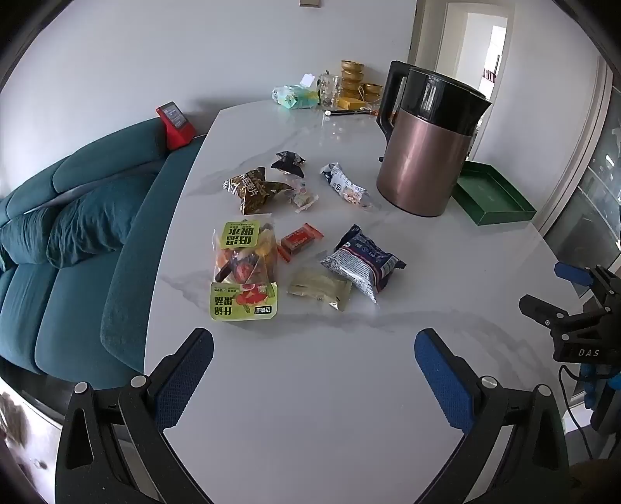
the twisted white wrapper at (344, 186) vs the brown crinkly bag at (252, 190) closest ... The brown crinkly bag.
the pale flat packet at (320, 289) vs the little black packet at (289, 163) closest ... The pale flat packet.
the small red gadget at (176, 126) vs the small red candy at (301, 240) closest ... The small red candy.
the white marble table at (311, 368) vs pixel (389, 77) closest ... The white marble table at (311, 368).
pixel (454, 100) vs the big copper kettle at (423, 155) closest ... Pixel (454, 100).
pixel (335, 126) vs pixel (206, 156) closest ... Pixel (206, 156).
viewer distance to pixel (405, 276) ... 11.7 inches.
